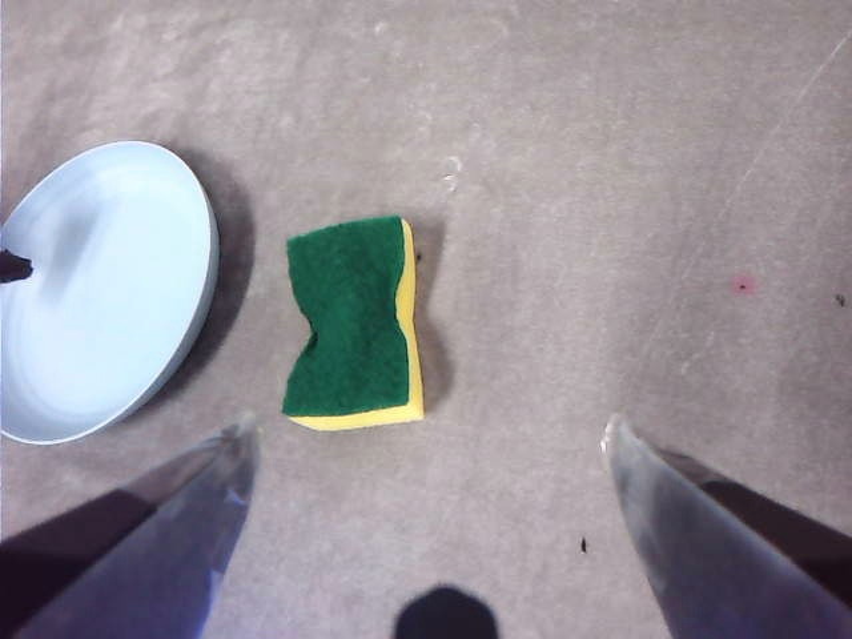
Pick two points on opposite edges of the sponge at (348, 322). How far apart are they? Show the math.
True size ~ 10.4 cm
Edge pixels: (344, 222), (354, 427)
Size in the image = sqrt((354 - 344)**2 + (427 - 222)**2) = 205 px
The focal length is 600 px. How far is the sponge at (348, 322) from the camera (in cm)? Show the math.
Depth = focal length * true size / size in the image = 600 * 10.4 / 205 = 30.4 cm
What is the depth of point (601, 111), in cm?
31.8
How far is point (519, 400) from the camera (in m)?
0.287
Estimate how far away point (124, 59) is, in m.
0.474
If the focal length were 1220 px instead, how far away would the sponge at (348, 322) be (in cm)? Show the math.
Depth = focal length * true size / size in the image = 1220 * 10.4 / 205 = 61.9 cm
